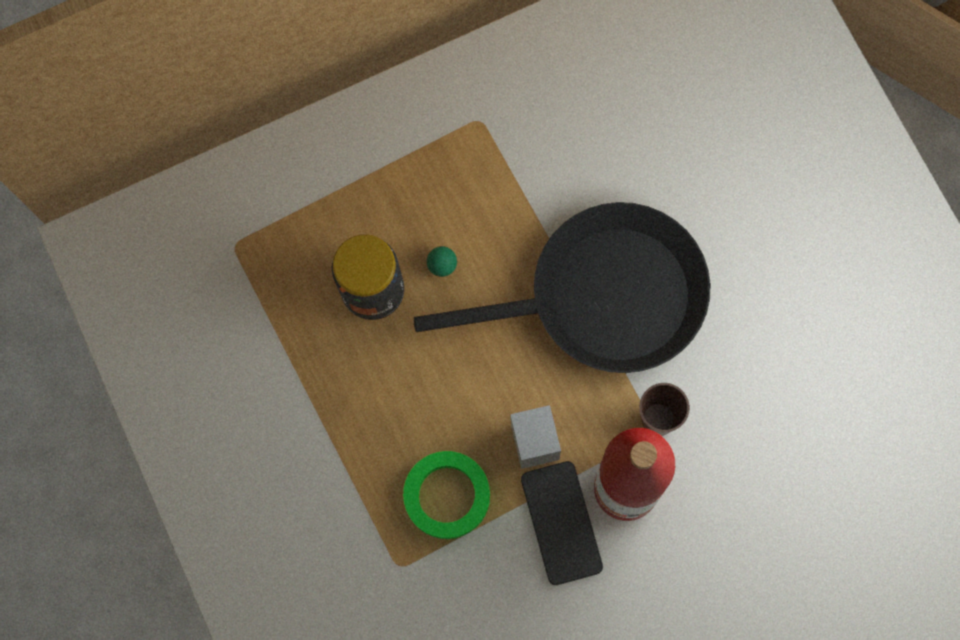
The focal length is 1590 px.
The distance between the camera and the spot at pixel (619, 321) comes out to 2.19 m.
Relative to the camera, the block at (535, 437) sits at a depth of 2.08 m.
distance from the cup at (664, 408) to the spot at pixel (639, 601) is roughly 0.26 m
